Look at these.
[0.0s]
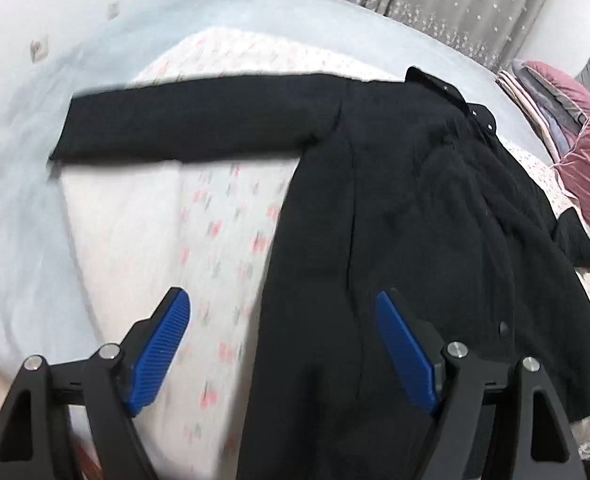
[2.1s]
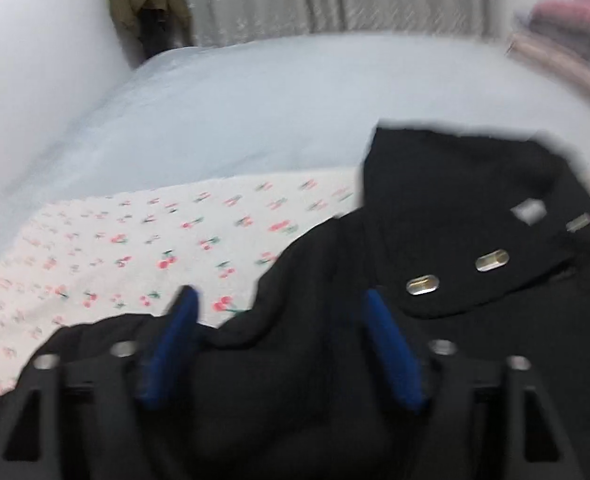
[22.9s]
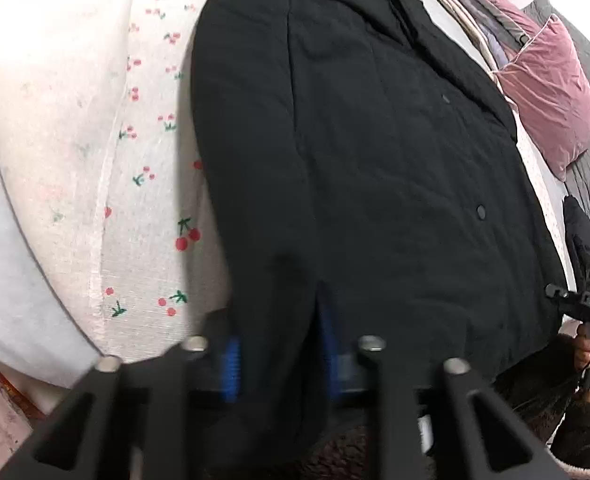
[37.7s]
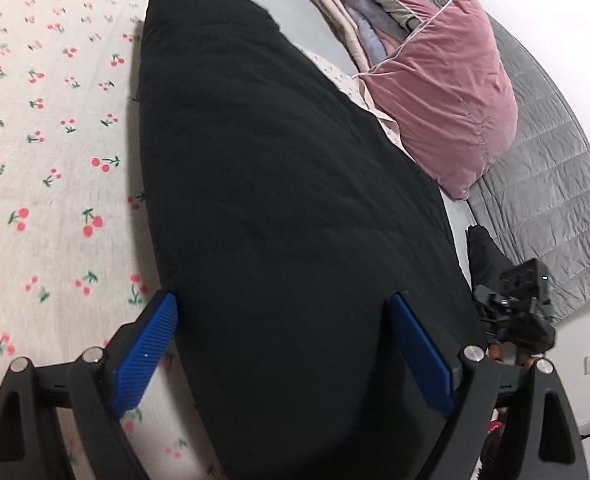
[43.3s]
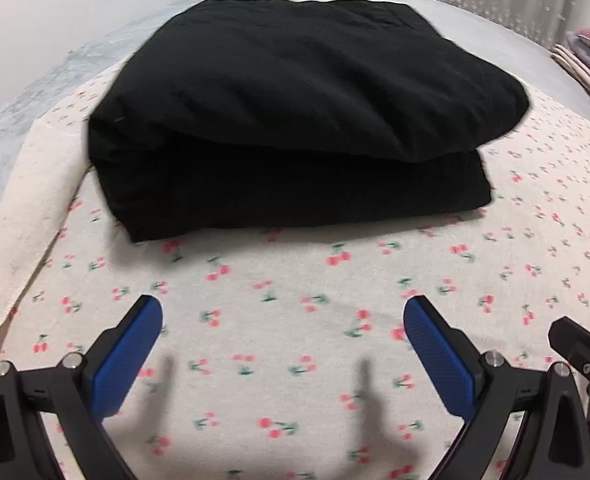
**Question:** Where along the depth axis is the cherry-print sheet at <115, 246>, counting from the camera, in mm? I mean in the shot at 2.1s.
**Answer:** 219 mm

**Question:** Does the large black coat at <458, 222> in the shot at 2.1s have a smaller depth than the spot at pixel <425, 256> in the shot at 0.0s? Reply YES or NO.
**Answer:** YES

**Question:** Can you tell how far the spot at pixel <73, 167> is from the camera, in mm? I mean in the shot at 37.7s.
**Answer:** 139 mm

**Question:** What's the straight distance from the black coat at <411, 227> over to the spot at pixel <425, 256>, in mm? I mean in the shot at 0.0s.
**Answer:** 35 mm

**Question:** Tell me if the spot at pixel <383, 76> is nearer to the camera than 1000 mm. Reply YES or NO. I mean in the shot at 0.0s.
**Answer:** YES

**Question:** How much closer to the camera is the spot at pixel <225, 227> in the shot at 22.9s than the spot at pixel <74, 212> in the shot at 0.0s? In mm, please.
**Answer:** 96 mm

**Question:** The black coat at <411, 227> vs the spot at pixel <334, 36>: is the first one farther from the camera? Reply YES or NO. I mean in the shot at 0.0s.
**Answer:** NO

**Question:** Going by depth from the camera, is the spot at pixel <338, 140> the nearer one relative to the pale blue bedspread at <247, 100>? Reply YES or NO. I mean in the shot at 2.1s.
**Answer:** YES

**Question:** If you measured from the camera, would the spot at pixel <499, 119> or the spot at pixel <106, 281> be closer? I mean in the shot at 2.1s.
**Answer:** The spot at pixel <106, 281>

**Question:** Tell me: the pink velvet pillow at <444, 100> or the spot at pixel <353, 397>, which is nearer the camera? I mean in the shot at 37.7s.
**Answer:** The spot at pixel <353, 397>

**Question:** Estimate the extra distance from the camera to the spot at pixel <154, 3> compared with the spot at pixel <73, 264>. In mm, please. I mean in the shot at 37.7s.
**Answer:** 50 mm

